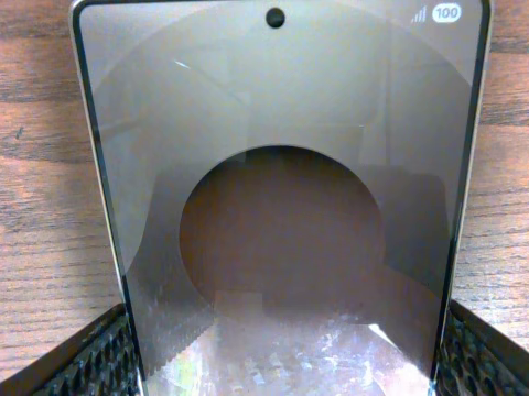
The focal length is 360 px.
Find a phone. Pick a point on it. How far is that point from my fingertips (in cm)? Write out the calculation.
Where the fingertips would meet: at (279, 325), depth ≈ 9.5 cm
Phone: at (283, 109), depth ≈ 6.7 cm
Forward = object depth - fingertip depth = 6.7 - 9.5 = -2.8 cm
Right of the fingertips ≈ 0.1 cm
Down from the fingertips ≈ -5.1 cm
Distance = √(forward² + right² + down²) = √((-2.8)² + 0.1² + (-5.1)²) = 5.8 cm
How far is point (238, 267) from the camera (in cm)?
7.9
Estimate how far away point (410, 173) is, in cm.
7.2
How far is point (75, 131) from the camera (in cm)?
8.0
